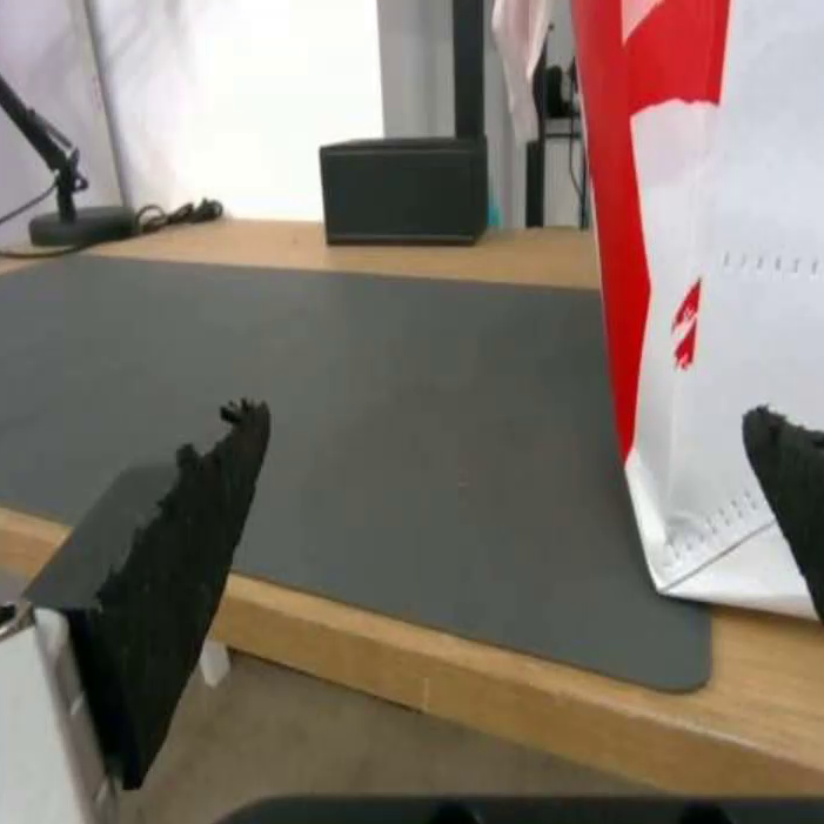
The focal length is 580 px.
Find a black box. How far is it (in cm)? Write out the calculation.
Position in the image: (389, 189)
Opposite edges: (322, 193), (486, 190)
Span in pixels = sqrt((486 - 322)^2 + (193 - 190)^2) = 164 px
Actual span: about 21.3 cm
Depth = focal length * actual span / span in pixels = 580 * 21.3 / 164 = 75.3 cm
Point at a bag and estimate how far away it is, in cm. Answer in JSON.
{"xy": [805, 162], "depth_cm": 17.8}
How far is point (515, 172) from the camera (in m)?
1.454
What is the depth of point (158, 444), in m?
0.377
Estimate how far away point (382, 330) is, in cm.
52.0
